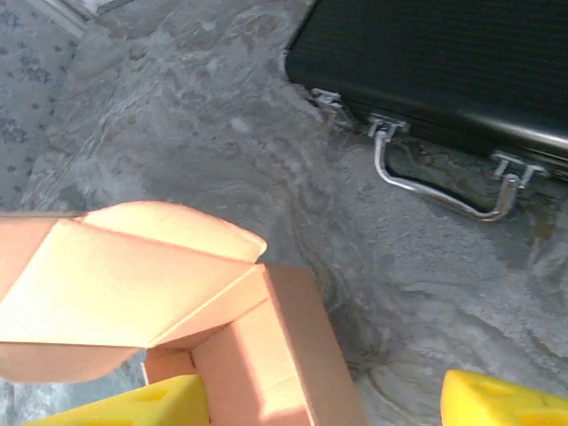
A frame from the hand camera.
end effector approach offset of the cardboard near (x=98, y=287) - 4.2 in.
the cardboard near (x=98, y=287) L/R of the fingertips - Left.
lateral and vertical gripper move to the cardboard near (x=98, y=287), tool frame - 4.6 in to the left; 1.5 in down.
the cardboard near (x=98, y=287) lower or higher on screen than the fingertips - Higher.
